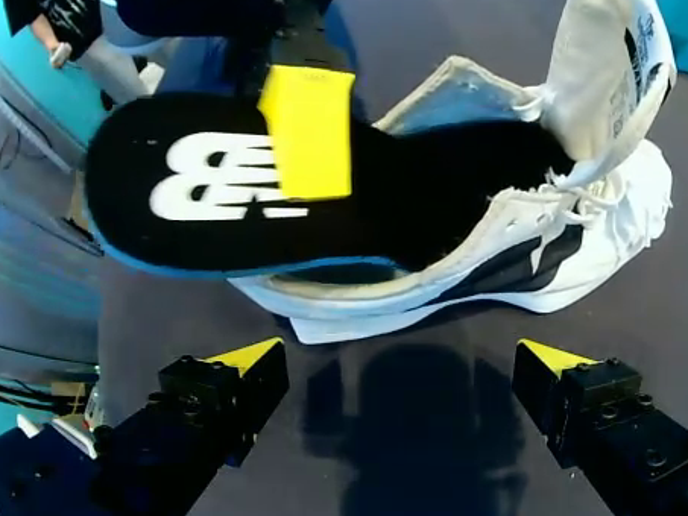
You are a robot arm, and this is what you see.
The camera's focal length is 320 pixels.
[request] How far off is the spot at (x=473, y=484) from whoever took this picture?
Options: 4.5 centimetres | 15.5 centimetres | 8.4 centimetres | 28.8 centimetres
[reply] 15.5 centimetres
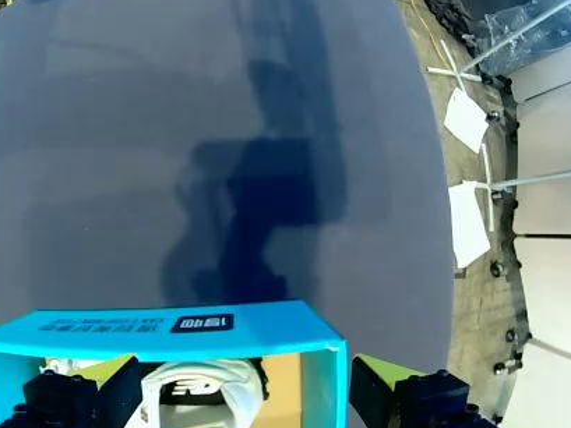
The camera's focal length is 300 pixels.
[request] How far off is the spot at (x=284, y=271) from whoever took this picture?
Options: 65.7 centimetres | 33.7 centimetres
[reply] 33.7 centimetres
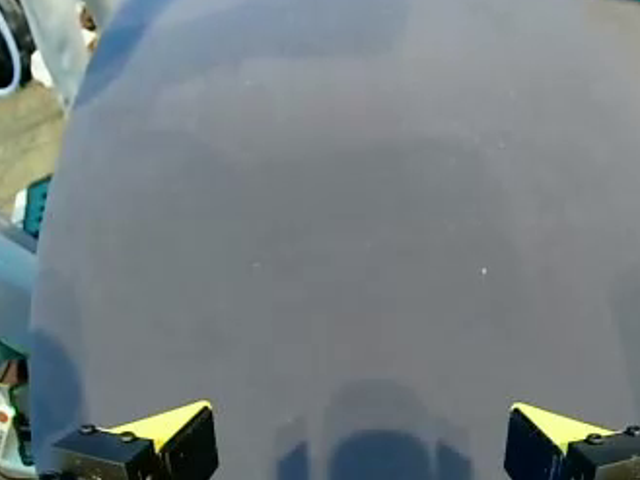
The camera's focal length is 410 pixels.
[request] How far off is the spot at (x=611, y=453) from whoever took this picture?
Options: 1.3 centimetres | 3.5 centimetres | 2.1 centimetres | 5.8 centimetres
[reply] 5.8 centimetres
